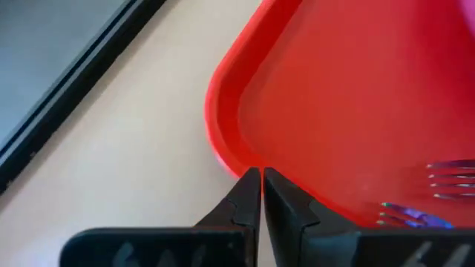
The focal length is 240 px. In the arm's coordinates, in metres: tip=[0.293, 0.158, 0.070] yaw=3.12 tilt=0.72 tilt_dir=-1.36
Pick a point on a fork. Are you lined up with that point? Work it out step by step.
Fork: at (457, 170)
Where the gripper would land, going straight down: (274, 195)
Gap right in the picture ≈ 0.124 m
Gap up in the picture ≈ 0.014 m
Picture right, in the arm's axes = (cos(yaw), sin(yaw)) = (cos(3.12), sin(3.12)) = (-1.000, 0.022)
Picture up, in the arm's axes = (-sin(yaw), cos(yaw)) = (-0.022, -1.000)
Move = gap right * picture right + gap up * picture up = 0.124 * (-1.000, 0.022) + 0.014 * (-0.022, -1.000) = (-0.124, -0.011) m
Goal = tip + move = (0.293, 0.158) + (-0.124, -0.011) = (0.169, 0.147) m
Length of the move = sqrt((-0.124)^2 + (-0.011)^2) = 0.124 m
Lined up (within 0.02 m)? 0.124 >= 0.02, so no
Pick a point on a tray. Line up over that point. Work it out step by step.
Tray: at (340, 97)
Where the gripper would land, going straight down: (274, 195)
Gap right in the picture ≈ 0.056 m
Gap up in the picture ≈ 0.074 m
Picture right, in the arm's axes = (cos(yaw), sin(yaw)) = (cos(3.12), sin(3.12)) = (-1.000, 0.022)
Picture up, in the arm's axes = (-sin(yaw), cos(yaw)) = (-0.022, -1.000)
Move = gap right * picture right + gap up * picture up = 0.056 * (-1.000, 0.022) + 0.074 * (-0.022, -1.000) = (-0.058, -0.073) m
Goal = tip + move = (0.293, 0.158) + (-0.058, -0.073) = (0.235, 0.085) m
Length of the move = sqrt((-0.058)^2 + (-0.073)^2) = 0.093 m
Lined up before moving (within 0.02 m)? 0.093 >= 0.02, so no
